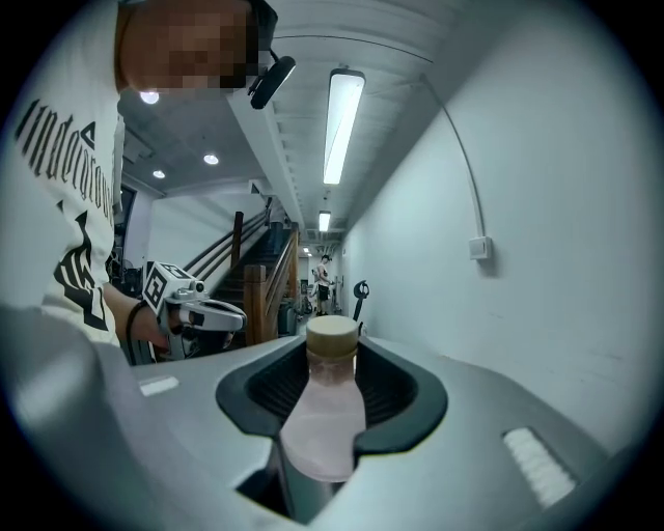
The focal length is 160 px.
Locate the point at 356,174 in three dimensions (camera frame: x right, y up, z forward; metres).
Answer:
(0.341, 1.326, 2.175)

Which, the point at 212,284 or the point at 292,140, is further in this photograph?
the point at 212,284

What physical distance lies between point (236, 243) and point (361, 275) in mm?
3150

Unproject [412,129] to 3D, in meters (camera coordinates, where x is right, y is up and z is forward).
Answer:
(0.644, 1.096, 0.975)

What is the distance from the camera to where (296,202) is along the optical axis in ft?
9.169

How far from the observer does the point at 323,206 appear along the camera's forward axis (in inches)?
133.87

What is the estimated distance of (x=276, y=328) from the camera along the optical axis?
2443 millimetres

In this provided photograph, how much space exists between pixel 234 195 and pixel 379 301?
4167mm

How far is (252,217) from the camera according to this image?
4455 mm

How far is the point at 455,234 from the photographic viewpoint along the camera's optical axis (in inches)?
27.98

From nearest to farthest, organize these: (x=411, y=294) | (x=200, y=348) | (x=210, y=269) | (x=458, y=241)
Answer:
(x=200, y=348) → (x=458, y=241) → (x=411, y=294) → (x=210, y=269)

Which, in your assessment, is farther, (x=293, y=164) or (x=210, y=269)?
(x=210, y=269)

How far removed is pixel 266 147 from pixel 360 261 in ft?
7.277

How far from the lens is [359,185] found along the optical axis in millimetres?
2476

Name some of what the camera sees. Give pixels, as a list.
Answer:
- tan cap (332, 335)

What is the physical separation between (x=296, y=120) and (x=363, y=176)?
1324 millimetres

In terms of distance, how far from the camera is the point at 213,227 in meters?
2.810

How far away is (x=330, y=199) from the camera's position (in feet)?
10.005
